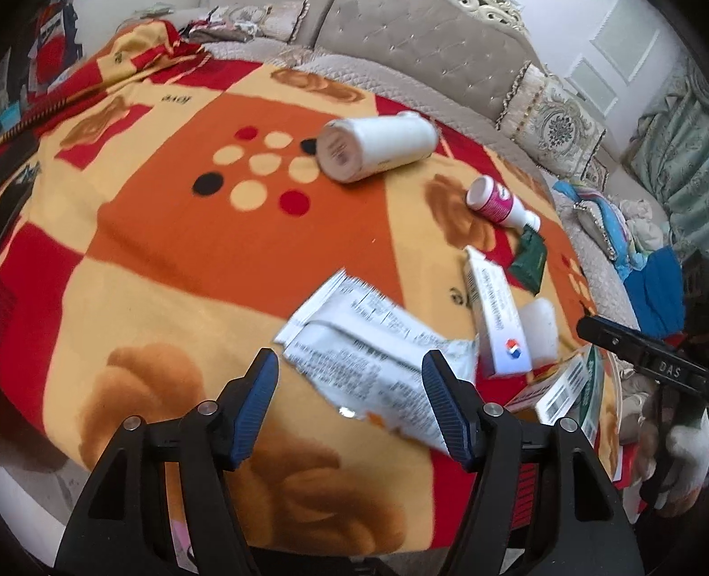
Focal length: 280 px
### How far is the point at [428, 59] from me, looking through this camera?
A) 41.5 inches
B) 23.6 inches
A

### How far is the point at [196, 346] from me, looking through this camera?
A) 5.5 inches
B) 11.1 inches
A

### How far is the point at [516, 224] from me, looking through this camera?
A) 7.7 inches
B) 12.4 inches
B

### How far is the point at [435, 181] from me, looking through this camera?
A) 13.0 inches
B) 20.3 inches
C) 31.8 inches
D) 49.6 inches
A

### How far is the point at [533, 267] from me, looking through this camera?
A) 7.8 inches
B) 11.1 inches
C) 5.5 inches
B

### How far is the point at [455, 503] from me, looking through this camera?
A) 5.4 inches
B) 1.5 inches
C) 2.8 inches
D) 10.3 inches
A

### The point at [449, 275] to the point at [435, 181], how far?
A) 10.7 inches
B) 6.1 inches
B

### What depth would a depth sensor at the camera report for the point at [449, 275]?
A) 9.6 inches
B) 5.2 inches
A

